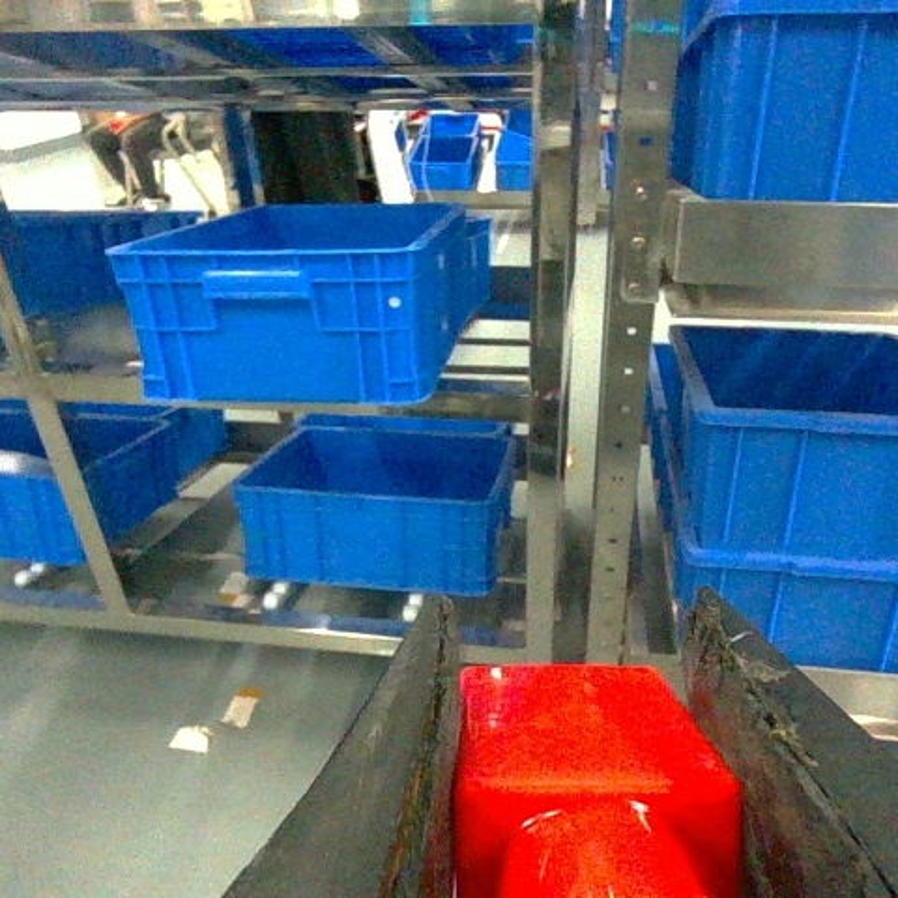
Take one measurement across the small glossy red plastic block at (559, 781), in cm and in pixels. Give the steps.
Actual size: about 2.9 cm
Opposite edges: (455, 781), (738, 781)
Size in the image = 738 - 455 = 283 px
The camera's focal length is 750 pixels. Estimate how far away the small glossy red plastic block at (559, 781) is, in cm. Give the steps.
Distance from the camera = focal length * actual size / size in the image = 750 * 2.9 / 283 = 7.7 cm
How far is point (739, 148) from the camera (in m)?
0.63
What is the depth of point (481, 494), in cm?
146.4
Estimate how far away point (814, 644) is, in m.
0.91
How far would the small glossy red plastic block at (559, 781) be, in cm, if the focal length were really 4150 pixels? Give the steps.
Distance from the camera = focal length * actual size / size in the image = 4150 * 2.9 / 283 = 42.5 cm
